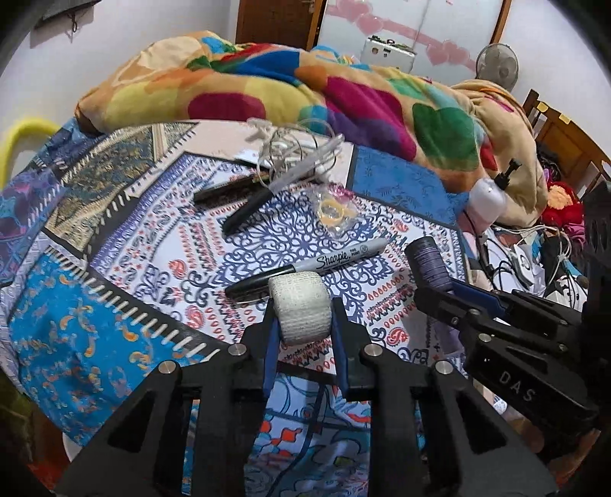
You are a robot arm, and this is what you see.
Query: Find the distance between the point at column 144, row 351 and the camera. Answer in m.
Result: 0.115 m
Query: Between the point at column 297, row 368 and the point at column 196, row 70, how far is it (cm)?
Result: 51.6 cm
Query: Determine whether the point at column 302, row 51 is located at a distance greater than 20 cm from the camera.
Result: yes
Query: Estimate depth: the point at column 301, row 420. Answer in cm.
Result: 11.0 cm
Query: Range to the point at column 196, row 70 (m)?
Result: 0.332 m
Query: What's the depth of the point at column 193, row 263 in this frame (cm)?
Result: 15.8 cm
